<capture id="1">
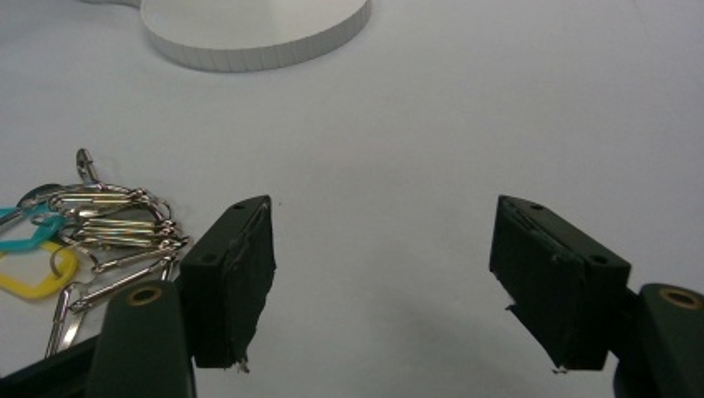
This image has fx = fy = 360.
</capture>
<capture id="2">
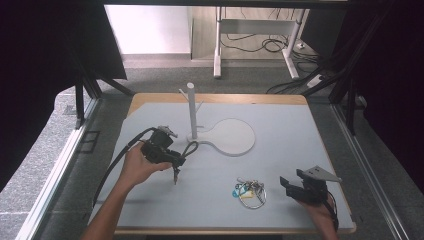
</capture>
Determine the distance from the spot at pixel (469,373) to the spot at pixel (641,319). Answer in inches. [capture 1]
2.8
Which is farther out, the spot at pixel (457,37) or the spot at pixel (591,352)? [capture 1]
spot at pixel (457,37)
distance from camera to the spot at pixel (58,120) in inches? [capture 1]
8.0
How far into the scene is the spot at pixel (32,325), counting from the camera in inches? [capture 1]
5.2
